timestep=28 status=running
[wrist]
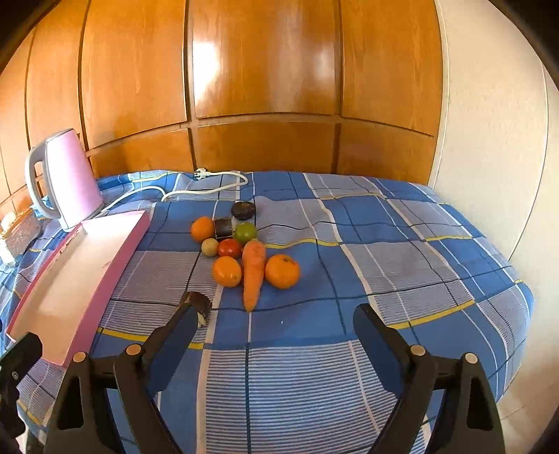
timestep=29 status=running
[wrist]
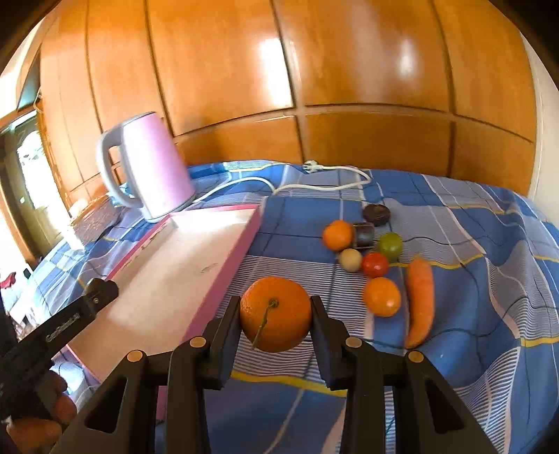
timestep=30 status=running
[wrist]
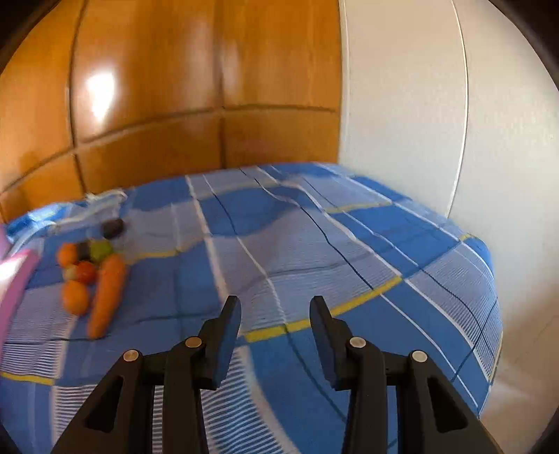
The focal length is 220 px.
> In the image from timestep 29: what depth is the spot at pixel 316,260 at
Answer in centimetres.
25.1
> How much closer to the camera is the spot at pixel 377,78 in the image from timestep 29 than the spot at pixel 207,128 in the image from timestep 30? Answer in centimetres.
12.5
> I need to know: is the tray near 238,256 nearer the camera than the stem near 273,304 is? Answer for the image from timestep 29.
no
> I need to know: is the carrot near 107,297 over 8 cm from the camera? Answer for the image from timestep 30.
yes
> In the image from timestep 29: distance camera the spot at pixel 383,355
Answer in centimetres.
7.0
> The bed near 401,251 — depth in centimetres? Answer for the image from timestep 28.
29.1
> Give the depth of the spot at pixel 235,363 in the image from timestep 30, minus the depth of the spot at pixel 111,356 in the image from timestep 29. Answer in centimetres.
-3.8
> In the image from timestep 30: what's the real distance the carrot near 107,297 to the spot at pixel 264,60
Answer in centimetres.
58.2
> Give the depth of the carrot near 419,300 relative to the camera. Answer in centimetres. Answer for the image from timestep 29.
15.5
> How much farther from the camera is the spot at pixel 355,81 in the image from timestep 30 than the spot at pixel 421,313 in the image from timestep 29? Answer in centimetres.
31.4
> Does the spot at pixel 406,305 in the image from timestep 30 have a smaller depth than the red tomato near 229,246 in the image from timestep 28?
yes
